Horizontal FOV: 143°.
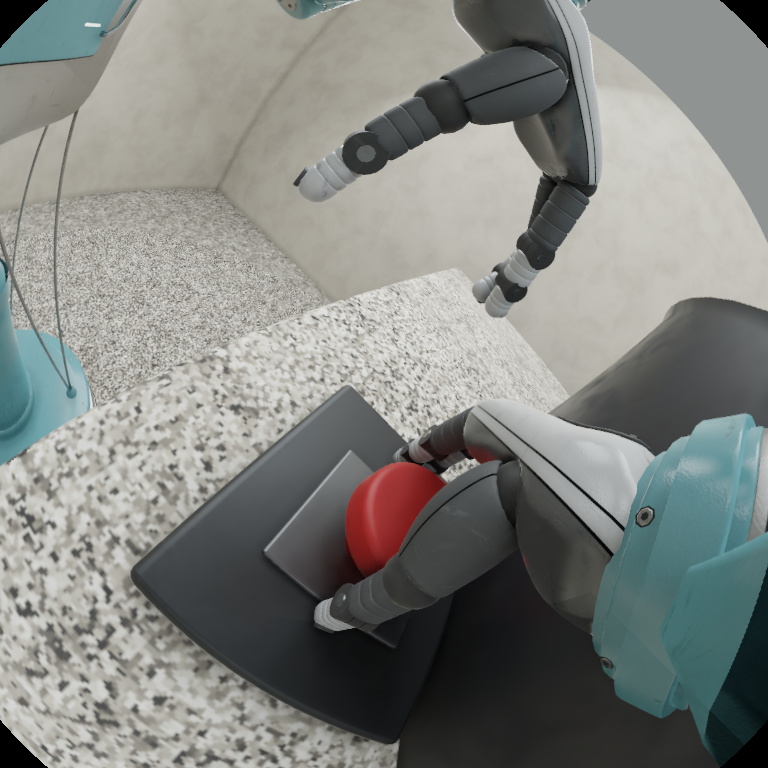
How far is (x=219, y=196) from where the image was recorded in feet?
5.822

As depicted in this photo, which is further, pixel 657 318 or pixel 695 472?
pixel 657 318

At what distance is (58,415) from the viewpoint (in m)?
0.371

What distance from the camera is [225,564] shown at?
107 mm

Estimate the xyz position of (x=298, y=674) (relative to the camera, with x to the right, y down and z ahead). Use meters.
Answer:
(-0.038, 0.129, 0.090)

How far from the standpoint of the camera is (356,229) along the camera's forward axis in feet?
5.218

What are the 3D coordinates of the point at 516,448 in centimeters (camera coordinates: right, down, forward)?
(3.9, 1.9, 8.3)

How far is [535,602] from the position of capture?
119 mm

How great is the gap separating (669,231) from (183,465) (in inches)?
74.60

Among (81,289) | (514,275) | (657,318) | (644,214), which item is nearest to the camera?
(514,275)

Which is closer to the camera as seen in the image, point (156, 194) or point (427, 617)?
point (427, 617)

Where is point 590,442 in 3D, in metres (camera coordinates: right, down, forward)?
(0.049, 0.014, 0.061)

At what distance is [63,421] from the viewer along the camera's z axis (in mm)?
375

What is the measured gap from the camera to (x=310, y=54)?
3.721ft

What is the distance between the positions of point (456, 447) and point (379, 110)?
6.187 ft

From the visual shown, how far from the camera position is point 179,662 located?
2.99 inches

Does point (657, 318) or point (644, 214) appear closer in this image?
point (644, 214)

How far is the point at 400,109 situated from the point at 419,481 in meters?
0.159

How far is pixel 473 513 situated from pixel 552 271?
1570 millimetres

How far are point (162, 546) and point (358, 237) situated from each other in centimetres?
176.1

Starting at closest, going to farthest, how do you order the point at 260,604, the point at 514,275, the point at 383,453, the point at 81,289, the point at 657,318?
the point at 260,604 < the point at 514,275 < the point at 383,453 < the point at 81,289 < the point at 657,318

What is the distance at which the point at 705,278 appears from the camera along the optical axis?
2.946ft

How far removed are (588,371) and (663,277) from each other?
67.4cm
